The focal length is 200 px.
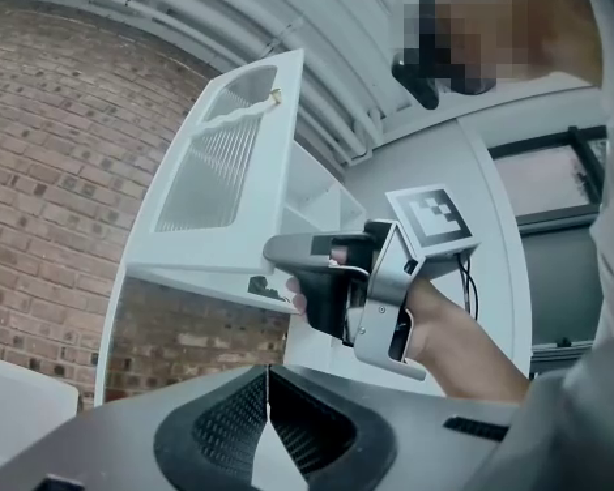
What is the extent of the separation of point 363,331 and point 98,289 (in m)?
0.713

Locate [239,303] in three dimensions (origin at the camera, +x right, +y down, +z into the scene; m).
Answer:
(-0.284, 0.248, 0.780)

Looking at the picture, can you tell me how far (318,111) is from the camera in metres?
1.260

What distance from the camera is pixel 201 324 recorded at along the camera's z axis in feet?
2.069

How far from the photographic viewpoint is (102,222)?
42.8 cm

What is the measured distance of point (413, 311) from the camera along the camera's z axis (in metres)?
0.152

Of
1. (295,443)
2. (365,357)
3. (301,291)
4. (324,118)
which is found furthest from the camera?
(324,118)

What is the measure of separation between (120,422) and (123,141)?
2.957 ft

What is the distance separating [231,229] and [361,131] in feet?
5.432

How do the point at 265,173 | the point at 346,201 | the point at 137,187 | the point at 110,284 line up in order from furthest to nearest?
the point at 346,201, the point at 137,187, the point at 110,284, the point at 265,173

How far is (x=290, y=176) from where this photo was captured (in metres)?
0.952

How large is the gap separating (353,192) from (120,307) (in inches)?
69.81

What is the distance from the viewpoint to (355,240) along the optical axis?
0.559 feet

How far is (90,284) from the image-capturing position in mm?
368

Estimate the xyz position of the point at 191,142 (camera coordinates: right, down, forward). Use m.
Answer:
(-0.268, -0.261, 0.408)

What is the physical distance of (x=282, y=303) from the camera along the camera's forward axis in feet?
1.887

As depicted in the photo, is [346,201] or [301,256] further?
[346,201]

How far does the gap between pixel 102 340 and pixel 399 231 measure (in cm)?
46.4

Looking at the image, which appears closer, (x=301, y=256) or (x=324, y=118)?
(x=301, y=256)

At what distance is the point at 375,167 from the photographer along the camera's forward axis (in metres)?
1.701

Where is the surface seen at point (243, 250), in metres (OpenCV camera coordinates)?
(-0.071, 0.004, 0.216)

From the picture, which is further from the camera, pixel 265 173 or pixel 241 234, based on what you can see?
pixel 265 173

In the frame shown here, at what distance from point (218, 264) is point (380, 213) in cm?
148.7
